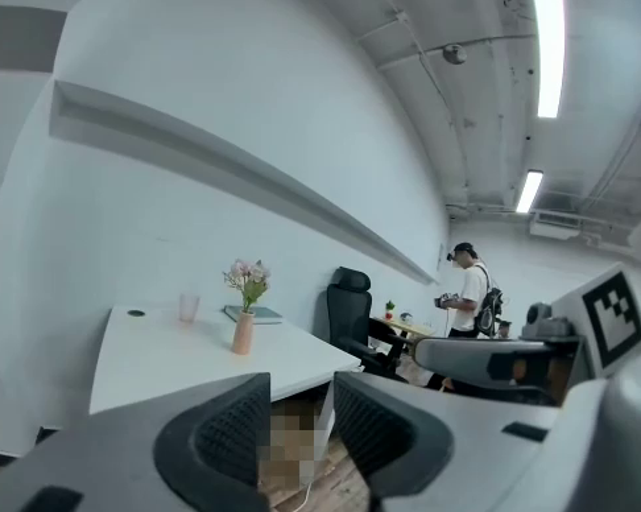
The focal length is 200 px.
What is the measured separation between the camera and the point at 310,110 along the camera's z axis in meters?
1.015

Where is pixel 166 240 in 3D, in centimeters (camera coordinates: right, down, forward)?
(-63.4, -7.4, 69.0)

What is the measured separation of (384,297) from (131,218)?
2357mm

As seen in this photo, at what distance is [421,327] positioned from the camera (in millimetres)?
2179

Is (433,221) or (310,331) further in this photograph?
(433,221)

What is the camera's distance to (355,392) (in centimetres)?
8.5

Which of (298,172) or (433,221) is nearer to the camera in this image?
(298,172)

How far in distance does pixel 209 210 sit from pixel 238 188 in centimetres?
19.0

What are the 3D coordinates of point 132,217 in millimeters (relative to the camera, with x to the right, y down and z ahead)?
(-725, -168, 581)

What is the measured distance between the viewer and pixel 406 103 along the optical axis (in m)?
2.028

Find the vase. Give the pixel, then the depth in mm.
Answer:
[243,333], 531 mm

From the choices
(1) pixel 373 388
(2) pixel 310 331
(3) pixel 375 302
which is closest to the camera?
(1) pixel 373 388

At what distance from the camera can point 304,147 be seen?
1.002 m

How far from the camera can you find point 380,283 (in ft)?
7.070

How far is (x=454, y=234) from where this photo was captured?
4522mm

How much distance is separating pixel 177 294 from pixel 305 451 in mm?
1107

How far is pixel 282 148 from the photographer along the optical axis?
35.61 inches

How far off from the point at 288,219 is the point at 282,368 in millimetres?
850
